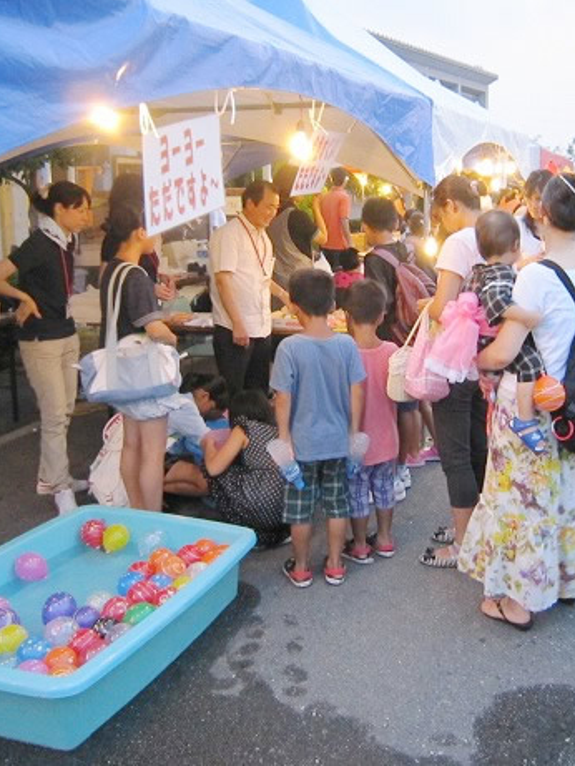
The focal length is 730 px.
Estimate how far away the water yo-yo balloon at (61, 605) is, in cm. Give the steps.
Opposite edges: (41, 613), (77, 603)
Actual span ≈ 15.0 cm
Span in pixels = √((77 - 41)² + (613 - 603)²) = 37 px
Depth = focal length · actual span / span in pixels = 730 · 15.0 / 37 = 295.9 cm
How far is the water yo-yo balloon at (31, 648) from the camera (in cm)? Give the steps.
Opposite edges: (17, 648), (51, 648)
Actual span ≈ 12.0 cm
Span in pixels = 51 - 17 = 34 px
Depth = focal length · actual span / span in pixels = 730 · 12.0 / 34 = 257.6 cm
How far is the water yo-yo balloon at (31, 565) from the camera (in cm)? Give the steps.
Opposite edges: (13, 567), (48, 567)
Actual span ≈ 15.0 cm
Span in pixels = 48 - 13 = 35 px
Depth = focal length · actual span / span in pixels = 730 · 15.0 / 35 = 312.9 cm
